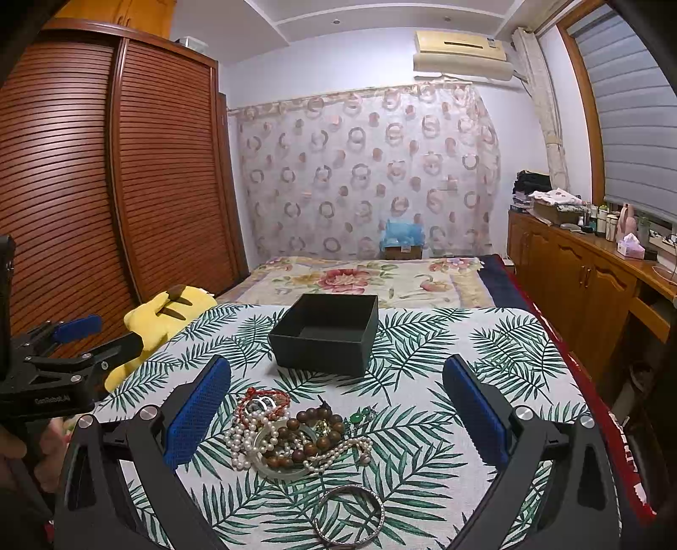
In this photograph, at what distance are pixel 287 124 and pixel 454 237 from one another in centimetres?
176.6

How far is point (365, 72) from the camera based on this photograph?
166.9cm

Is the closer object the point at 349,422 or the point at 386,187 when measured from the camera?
the point at 349,422

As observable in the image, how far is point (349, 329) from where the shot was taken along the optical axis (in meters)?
0.423

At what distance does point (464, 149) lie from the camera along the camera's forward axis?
68.89 inches

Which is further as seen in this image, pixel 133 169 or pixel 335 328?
pixel 133 169

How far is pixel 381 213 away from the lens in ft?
7.042

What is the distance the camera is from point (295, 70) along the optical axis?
1752 millimetres

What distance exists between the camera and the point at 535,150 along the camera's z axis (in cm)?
156.3

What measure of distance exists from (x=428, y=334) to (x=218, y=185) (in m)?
1.368

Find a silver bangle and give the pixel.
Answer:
[349, 516]

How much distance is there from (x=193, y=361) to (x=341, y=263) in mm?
1260

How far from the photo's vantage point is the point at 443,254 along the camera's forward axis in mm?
2124

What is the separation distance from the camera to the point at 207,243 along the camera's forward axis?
123.2cm

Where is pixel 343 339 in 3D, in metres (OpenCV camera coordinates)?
(0.010, 0.083, 0.398)

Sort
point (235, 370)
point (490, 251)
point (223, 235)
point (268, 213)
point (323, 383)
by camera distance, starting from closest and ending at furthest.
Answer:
point (323, 383) → point (235, 370) → point (223, 235) → point (490, 251) → point (268, 213)

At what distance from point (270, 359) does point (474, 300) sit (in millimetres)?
938

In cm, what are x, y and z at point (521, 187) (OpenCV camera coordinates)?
(151.0, -80.3, 163.5)
